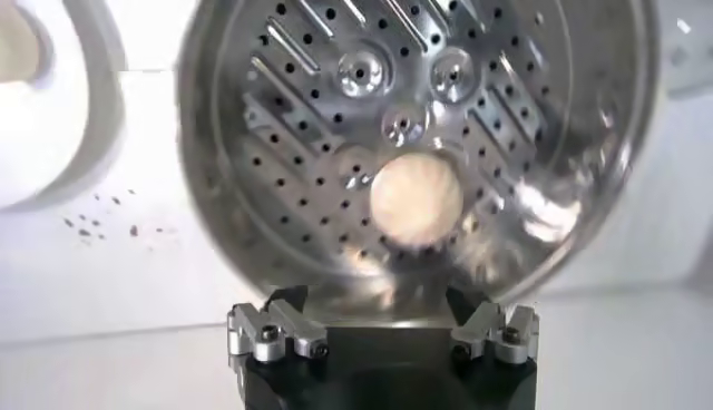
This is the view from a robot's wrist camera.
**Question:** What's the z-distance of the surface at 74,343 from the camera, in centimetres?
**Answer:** approx. 48.7 centimetres

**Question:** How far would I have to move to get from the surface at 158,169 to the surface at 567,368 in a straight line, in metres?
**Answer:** approx. 0.553 metres

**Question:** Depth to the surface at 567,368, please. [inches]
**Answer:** approx. 18.2 inches

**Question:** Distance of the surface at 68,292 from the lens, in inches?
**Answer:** approx. 18.5 inches

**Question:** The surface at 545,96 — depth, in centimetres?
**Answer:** approx. 29.7 centimetres

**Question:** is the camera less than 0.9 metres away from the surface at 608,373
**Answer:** yep

